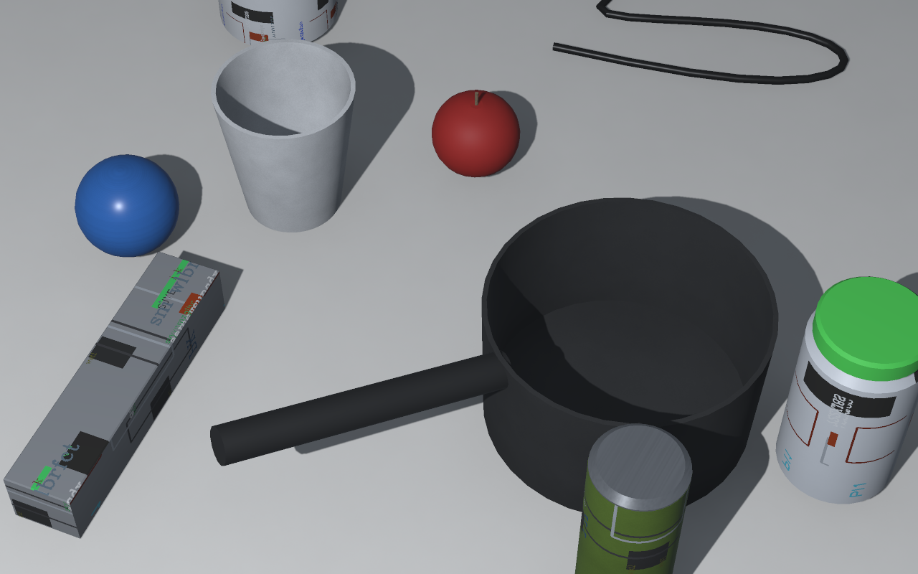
Prompt: Give me the range from the camera to the point at [785, 300].
A) 0.617 meters B) 1.112 meters C) 2.004 meters
Response: B) 1.112 meters

Prompt: depth from camera for the box at [115, 395]
A) 2.070 meters B) 1.011 meters
Response: B) 1.011 meters

Prompt: Which has the lower depth value, the point at [555, 572] or the cup at [287, 105]?
A) the point at [555, 572] B) the cup at [287, 105]
Response: A) the point at [555, 572]

Prompt: what is distance of the pot at [587, 345] to the camera
A) 1.082 meters B) 1.566 meters
Response: A) 1.082 meters

Prompt: Compute the depth of the point at [77, 509] in camera coordinates.
A) 1.717 meters B) 5.302 meters C) 0.977 meters D) 3.018 meters
Response: C) 0.977 meters

Prompt: Tell me how far into the scene the point at [691, 502] sits, measured from the camera.
A) 0.608 meters B) 1.011 meters C) 0.366 meters D) 1.681 meters
Response: B) 1.011 meters

Prompt: What's the distance from my viewpoint to the point at [557, 236]?
A) 1.047 meters B) 0.524 meters
Response: A) 1.047 meters

Prompt: How far into the scene is the point at [86, 200], counting from the camera?
A) 5.166 meters B) 1.090 meters C) 2.373 meters
Response: B) 1.090 meters

